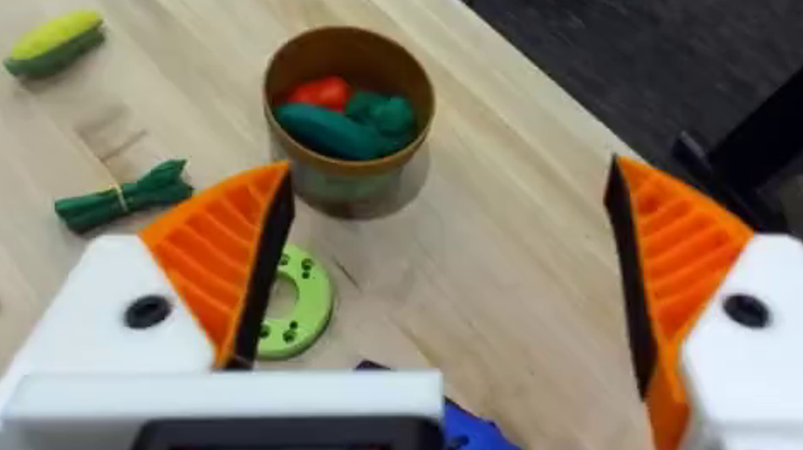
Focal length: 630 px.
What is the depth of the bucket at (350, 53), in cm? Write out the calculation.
True size ≈ 15.1 cm
Edge pixels: (349, 28), (349, 202)
Size in pixels = 202 - 28 = 174 px
Distance = focal length * true size / size in pixels = 630 * 15.1 / 174 = 54.7 cm
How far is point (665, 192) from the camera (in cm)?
15.7
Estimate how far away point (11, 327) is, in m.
0.452
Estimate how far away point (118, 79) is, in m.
0.580
